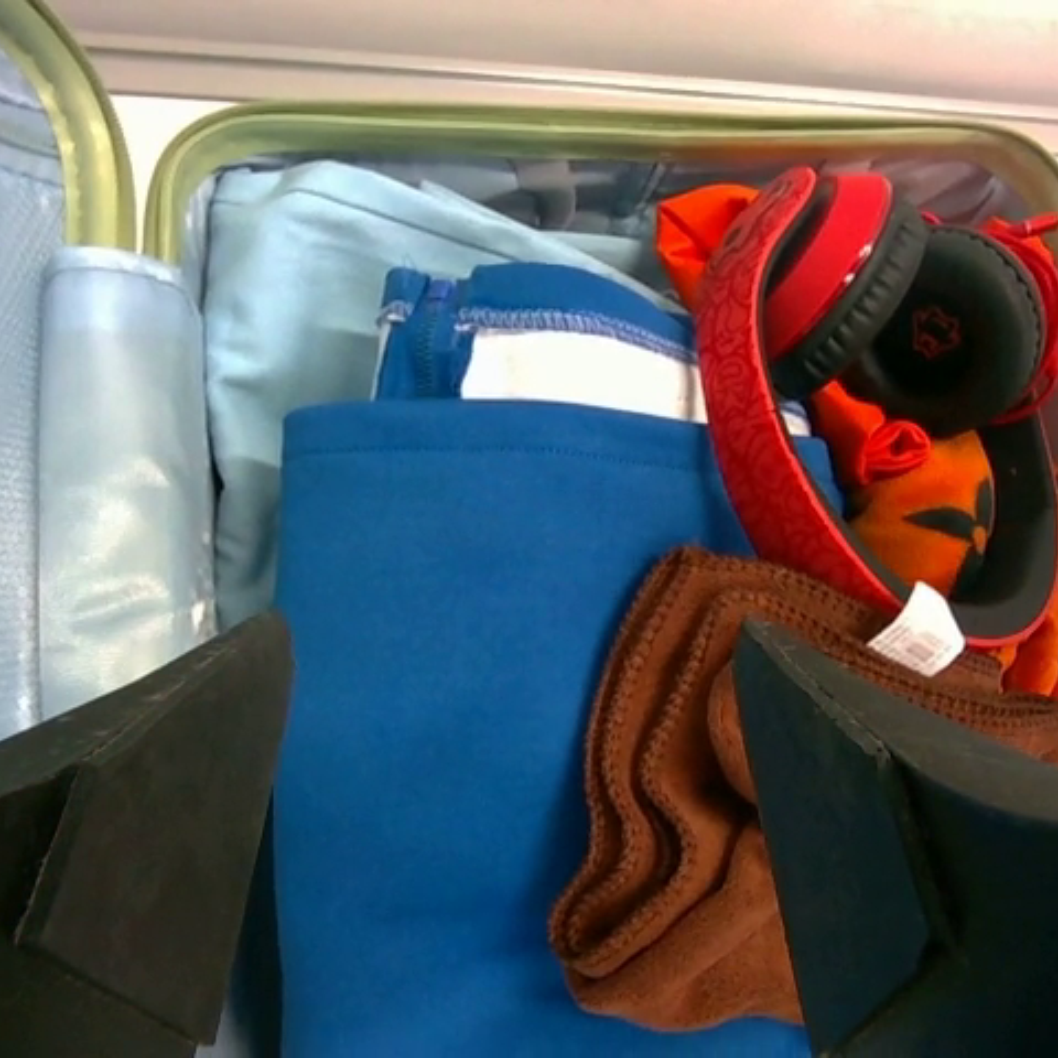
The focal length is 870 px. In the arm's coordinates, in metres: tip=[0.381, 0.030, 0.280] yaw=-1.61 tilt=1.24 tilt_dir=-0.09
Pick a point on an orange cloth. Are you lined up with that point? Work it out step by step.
Orange cloth: at (871, 446)
Spot straight below the gripper: (469, 738)
Error right in the picture ≈ 0.162 m
Error up in the picture ≈ 0.121 m
Picture right, in the arm's axes = (cos(yaw), sin(yaw)) = (cos(-1.61), sin(-1.61)) = (-0.039, -0.999)
Picture up, in the arm's axes = (-sin(yaw), cos(yaw)) = (0.999, -0.039)
Move = error right * picture right + error up * picture up = 0.162 * (-0.039, -0.999) + 0.121 * (0.999, -0.039) = (0.115, -0.167) m
New position = tip + move = (0.381, 0.030) + (0.115, -0.167) = (0.496, -0.137) m
Length of the move = sqrt(0.115^2 + (-0.167)^2) = 0.203 m
Lined up (within 0.02 m)? 0.203 >= 0.02, so no
